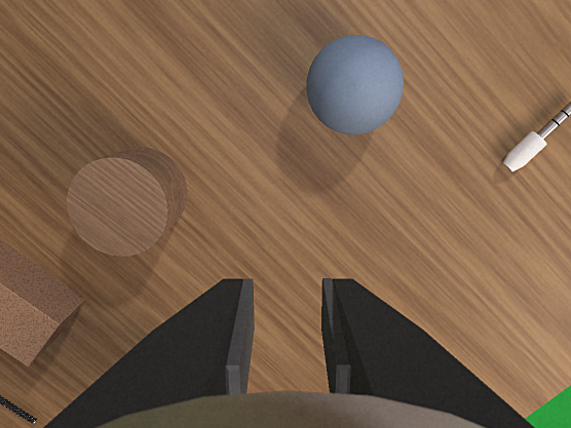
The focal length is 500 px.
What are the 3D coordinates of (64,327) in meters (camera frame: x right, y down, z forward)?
(-0.166, 0.086, 0.377)

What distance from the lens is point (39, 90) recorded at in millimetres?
336

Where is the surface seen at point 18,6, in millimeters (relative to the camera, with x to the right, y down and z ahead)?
(-169, -131, 323)

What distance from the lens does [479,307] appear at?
36.0 cm

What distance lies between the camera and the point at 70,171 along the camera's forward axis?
0.349 metres

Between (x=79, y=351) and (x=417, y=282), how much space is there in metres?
0.259

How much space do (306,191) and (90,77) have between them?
0.160 meters

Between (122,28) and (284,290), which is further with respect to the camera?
(284,290)

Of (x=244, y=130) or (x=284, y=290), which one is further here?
(x=284, y=290)

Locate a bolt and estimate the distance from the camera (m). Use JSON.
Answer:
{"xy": [8, 405], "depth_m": 0.391}

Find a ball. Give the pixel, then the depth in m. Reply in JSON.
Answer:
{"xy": [354, 84], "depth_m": 0.271}

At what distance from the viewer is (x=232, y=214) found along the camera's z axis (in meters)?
0.351

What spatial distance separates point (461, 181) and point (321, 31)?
13.5cm

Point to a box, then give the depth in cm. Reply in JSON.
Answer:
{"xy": [10, 296], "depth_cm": 32.8}

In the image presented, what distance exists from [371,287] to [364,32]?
0.567ft

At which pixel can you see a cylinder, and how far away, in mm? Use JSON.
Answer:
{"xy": [126, 200], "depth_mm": 299}

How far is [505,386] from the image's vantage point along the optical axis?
0.375m

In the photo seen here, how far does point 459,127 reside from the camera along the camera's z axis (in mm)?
330

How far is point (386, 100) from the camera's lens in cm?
27.8

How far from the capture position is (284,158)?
34.0 centimetres

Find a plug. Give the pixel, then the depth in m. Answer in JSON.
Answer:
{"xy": [536, 140], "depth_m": 0.317}
